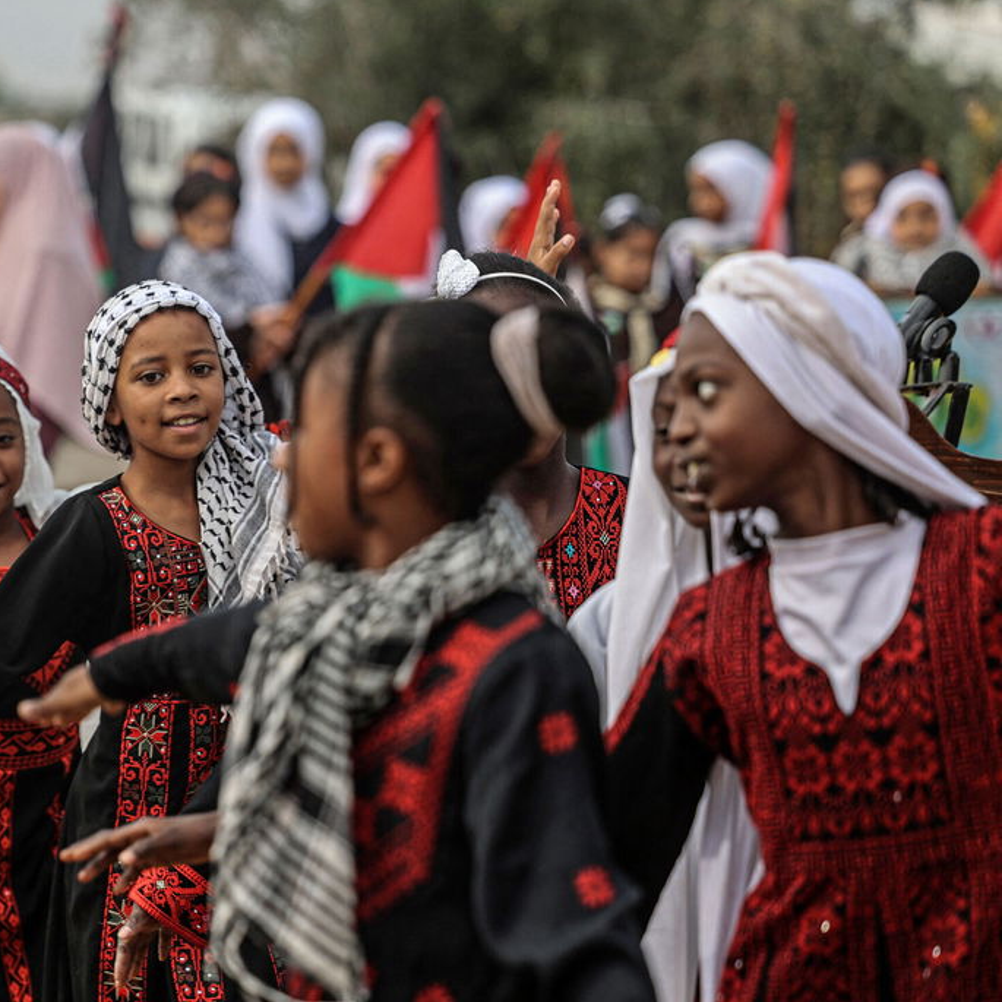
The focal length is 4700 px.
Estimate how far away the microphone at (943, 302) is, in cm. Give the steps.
Edge pixels: (973, 259), (903, 339)
Actual span across the view ≈ 17.0 cm
Span in the image = √((973 − 903)² + (339 − 259)²) = 106 px
Distance = focal length × actual span ÷ span in the image = 4700 × 17.0 ÷ 106 = 753.8 cm
